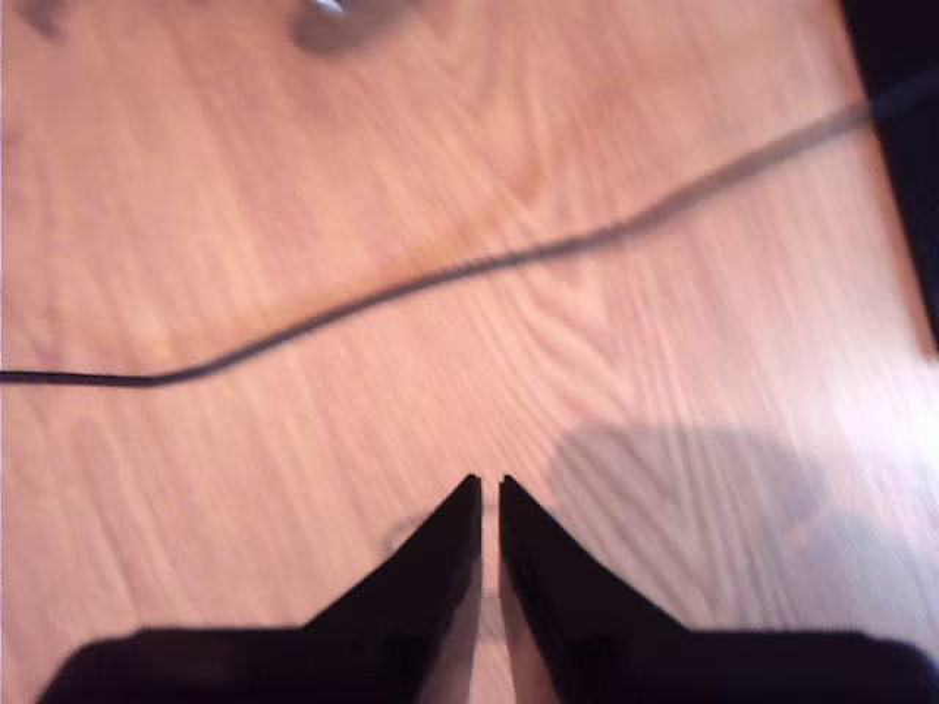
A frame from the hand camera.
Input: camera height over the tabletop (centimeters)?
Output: 25.4
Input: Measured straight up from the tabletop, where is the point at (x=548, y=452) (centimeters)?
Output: 0.0
